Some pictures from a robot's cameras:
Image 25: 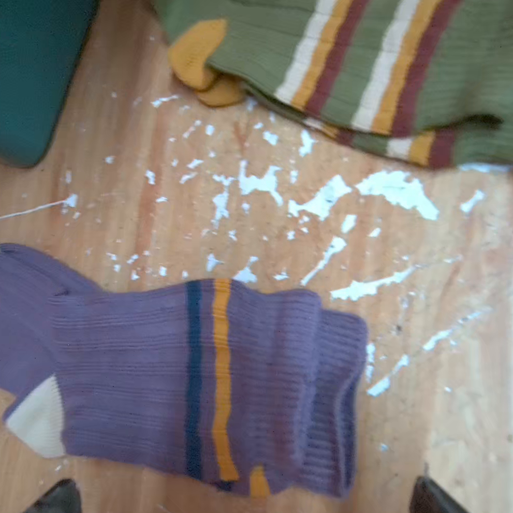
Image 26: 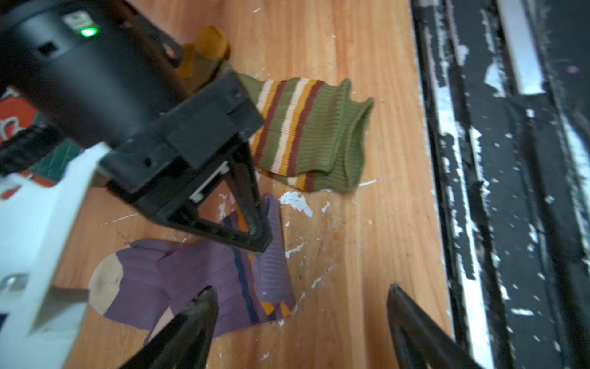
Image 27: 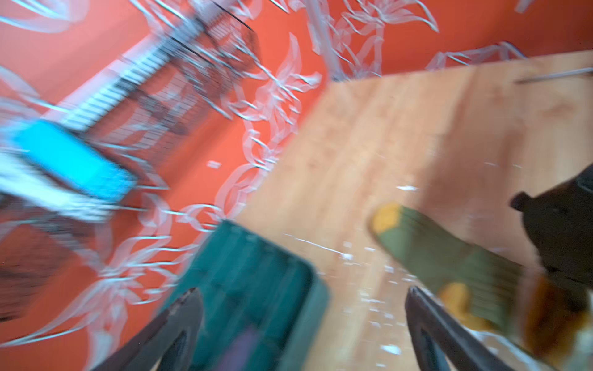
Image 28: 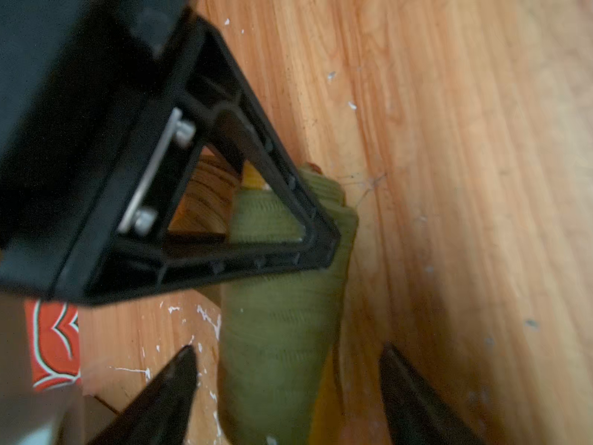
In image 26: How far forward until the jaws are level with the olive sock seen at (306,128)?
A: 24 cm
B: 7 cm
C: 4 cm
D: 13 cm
D
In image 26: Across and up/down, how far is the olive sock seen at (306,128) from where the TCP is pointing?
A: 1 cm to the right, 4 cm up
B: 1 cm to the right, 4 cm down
A
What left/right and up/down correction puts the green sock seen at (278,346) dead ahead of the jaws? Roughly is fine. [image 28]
0 cm to the left, 1 cm up.
